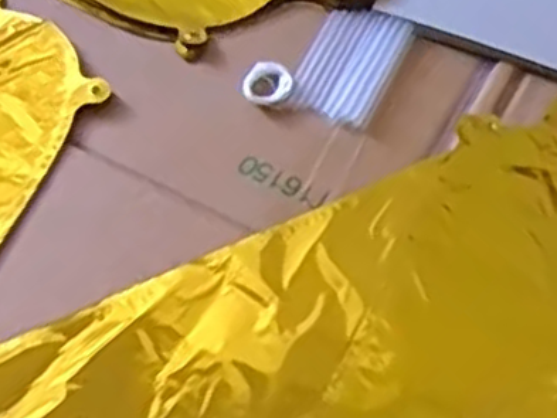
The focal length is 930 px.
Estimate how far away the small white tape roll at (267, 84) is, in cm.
50.7
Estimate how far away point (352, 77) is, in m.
0.521
